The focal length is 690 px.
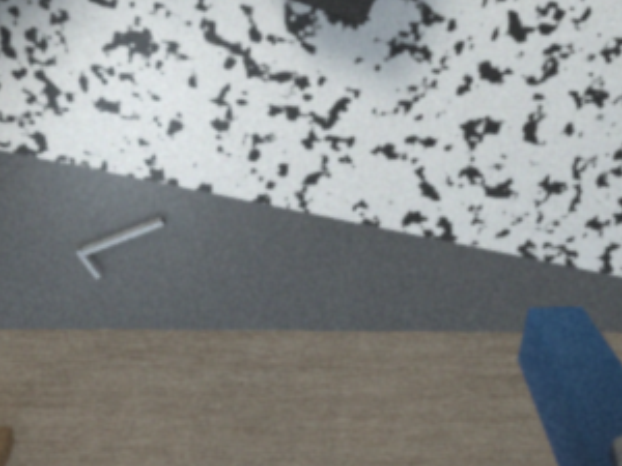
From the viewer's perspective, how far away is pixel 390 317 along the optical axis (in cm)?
41.0

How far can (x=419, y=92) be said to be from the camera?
1.058 feet

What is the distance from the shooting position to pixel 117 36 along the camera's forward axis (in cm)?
30.0

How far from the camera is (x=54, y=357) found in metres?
1.645

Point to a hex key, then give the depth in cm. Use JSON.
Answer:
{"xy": [112, 241], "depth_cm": 36.3}
